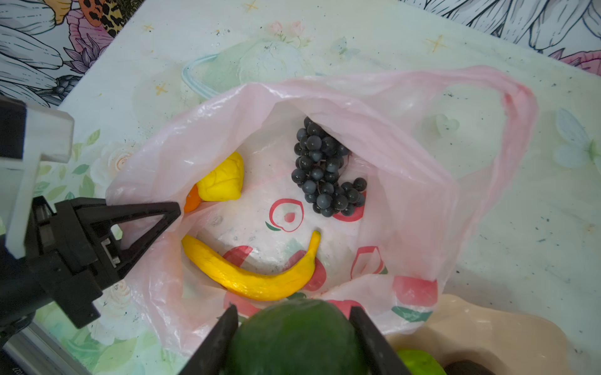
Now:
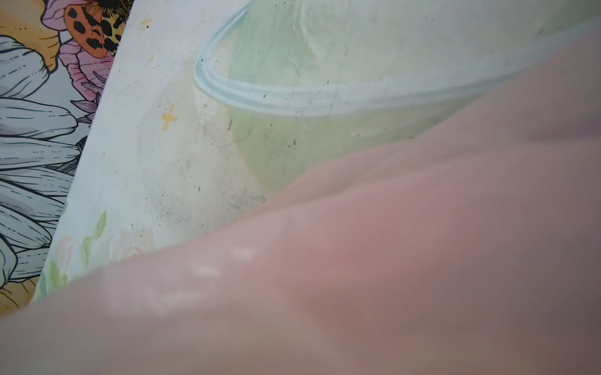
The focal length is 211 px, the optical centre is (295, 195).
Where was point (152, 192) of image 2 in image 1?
[144, 125]
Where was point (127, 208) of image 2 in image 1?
[121, 130]
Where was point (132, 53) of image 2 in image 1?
[134, 41]
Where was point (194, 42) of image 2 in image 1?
[184, 56]
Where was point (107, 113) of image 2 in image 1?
[105, 69]
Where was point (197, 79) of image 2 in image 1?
[183, 76]
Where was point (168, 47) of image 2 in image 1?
[165, 50]
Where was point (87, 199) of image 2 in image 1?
[77, 119]
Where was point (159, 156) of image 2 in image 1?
[151, 107]
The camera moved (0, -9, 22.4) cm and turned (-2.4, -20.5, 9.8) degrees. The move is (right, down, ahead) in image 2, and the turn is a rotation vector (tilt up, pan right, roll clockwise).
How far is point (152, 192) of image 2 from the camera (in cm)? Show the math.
Match in image 1: (144, 125)
Lens distortion: small
Corrected for the turn = (144, 125) rotated by (2.4, 20.5, -9.8) degrees = (229, 144)
Parallax in x = 229 - 152 = 77 px
Pixels from centre = 229 - 295 = -66 px
Depth = (focal length × move right - pixels from centre × move ahead) / parallax = (211 × 0 - (-66) × 22.4) / 77 = (0 - (-1478.4)) / 77 = 1478.4 / 77 = 19.2 cm
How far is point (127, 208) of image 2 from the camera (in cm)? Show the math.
Match in image 1: (121, 130)
Lens distortion: small
Corrected for the turn = (121, 130) rotated by (2.4, 20.5, -9.8) degrees = (214, 153)
Parallax in x = 214 - 127 = 87 px
Pixels from centre = 214 - 295 = -81 px
Depth = (focal length × move right - pixels from centre × move ahead) / parallax = (211 × 0 - (-81) × 22.4) / 87 = (0 - (-1814.4)) / 87 = 1814.4 / 87 = 20.9 cm
